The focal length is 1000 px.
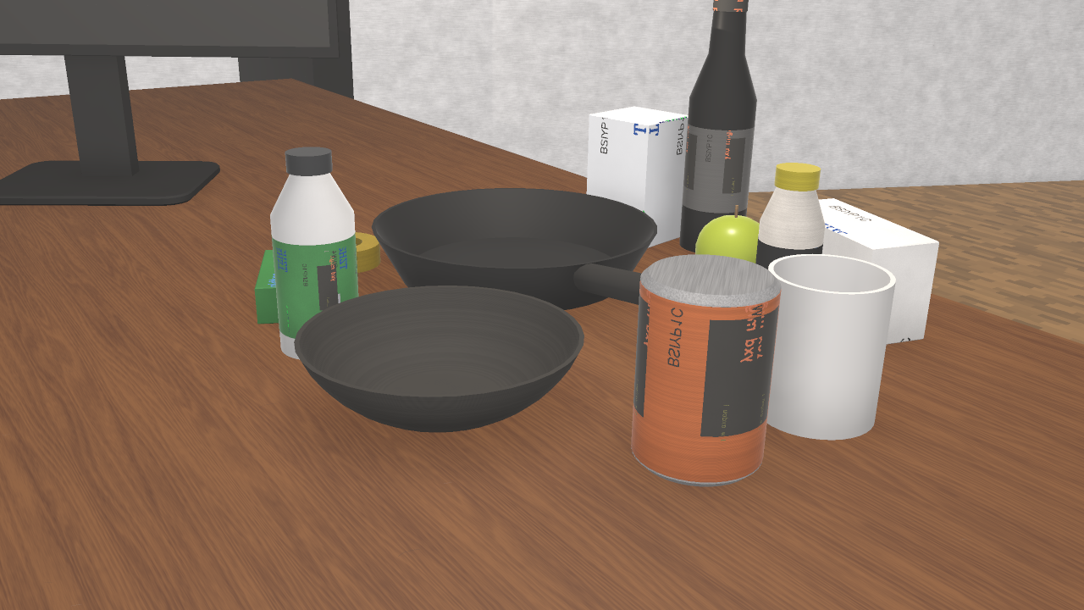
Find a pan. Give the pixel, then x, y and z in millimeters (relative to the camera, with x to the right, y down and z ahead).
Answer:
(519, 242), at (-21, -58, 934)

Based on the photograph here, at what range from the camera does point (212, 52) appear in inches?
42.17

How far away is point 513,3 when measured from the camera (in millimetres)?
3531

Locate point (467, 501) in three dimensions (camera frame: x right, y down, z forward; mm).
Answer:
(-39, 102, 523)

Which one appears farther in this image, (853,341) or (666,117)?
(666,117)

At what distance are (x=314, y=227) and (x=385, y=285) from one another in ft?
0.60

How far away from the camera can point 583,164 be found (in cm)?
379.1

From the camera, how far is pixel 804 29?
377.8cm

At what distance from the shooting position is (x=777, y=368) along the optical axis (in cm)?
59.5

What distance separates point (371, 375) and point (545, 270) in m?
0.16

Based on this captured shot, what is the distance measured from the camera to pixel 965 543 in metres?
0.49

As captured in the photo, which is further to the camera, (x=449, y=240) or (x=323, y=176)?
(x=449, y=240)

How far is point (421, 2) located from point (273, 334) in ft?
9.67

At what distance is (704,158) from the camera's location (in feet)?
2.94

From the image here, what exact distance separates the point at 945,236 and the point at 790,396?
10.227 feet

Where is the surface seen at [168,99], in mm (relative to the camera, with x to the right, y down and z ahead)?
(-617, -340, 1658)

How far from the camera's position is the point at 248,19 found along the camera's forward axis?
1.06 m

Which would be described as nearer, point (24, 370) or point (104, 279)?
point (24, 370)

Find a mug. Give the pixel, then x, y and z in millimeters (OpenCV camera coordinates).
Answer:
[829,345], at (164, 23, 571)
